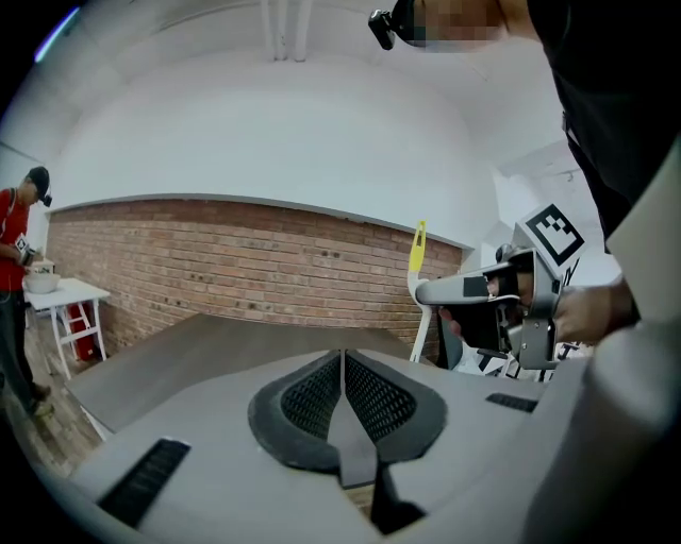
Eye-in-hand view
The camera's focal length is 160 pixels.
Q1. Which has the larger distance to the camera, the spot at pixel (266, 346) or the spot at pixel (393, 233)?
A1. the spot at pixel (393, 233)

Q2. Which has the larger distance to the camera, the spot at pixel (450, 354) or the spot at pixel (466, 219)?
A2. the spot at pixel (466, 219)

Q3. Which has the larger distance to the camera, the spot at pixel (444, 216) or the spot at pixel (461, 335)?
A3. the spot at pixel (444, 216)

Q4. What distance separates the spot at pixel (263, 198) from the camera? Round it.
A4. around 0.72 meters

Q5. Any idea how far the spot at pixel (444, 216) is from the spot at pixel (450, 354)? Round it.
A5. around 0.91 meters

